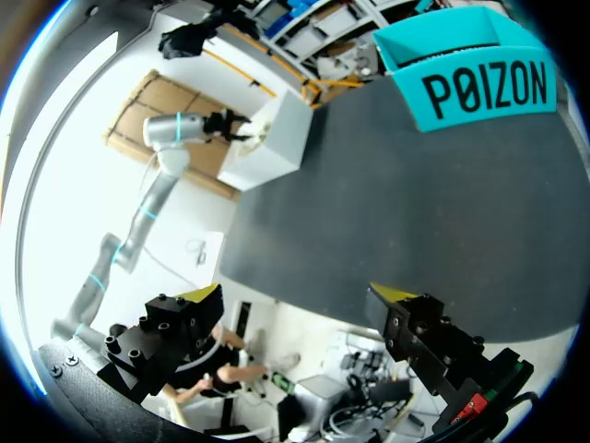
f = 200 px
> How far are the point at x=171, y=250 and the point at x=351, y=245 from each other (mm)? A rough figure will do.
1489 millimeters
> the depth at the point at x=171, y=250 (mm)? A rough figure will do.
1339 millimeters
> how far apart the point at x=205, y=102 and the point at x=363, y=107
(in mm) A rough figure will do.
1572 millimeters
> Who's farther from the camera here, the point at x=363, y=107 or the point at x=222, y=154?
the point at x=222, y=154
> Going by depth from the camera, is the point at x=205, y=102 the nearer one relative to the point at x=349, y=215?
no
> I want to know how far the point at x=351, y=245 is from the camera. (in mm) A rough figure will do.
369 millimeters
